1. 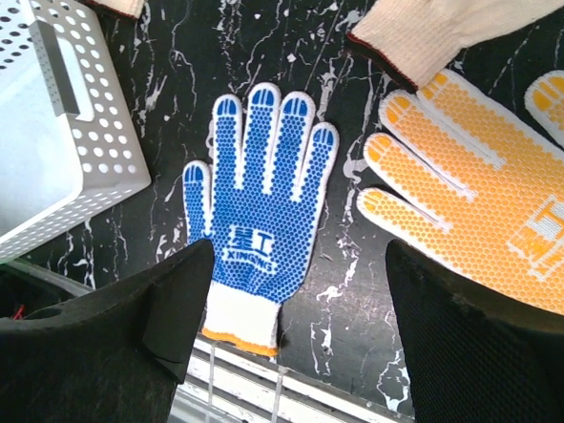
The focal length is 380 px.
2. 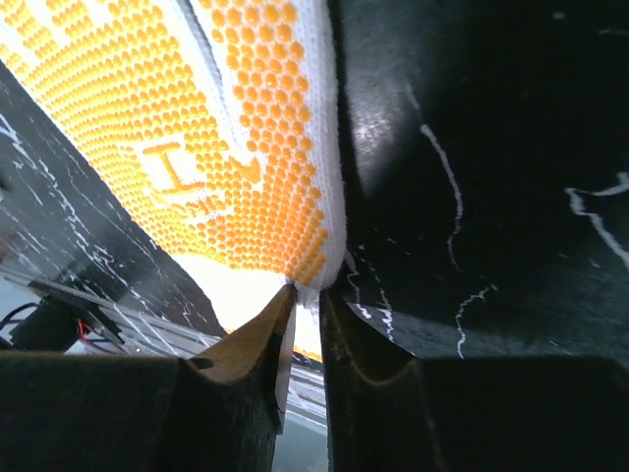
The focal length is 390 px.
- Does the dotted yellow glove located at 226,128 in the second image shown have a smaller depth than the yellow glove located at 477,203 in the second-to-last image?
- Yes.
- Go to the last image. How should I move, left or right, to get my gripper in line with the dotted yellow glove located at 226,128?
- Left.
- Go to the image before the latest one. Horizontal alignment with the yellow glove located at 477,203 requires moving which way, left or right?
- Right.
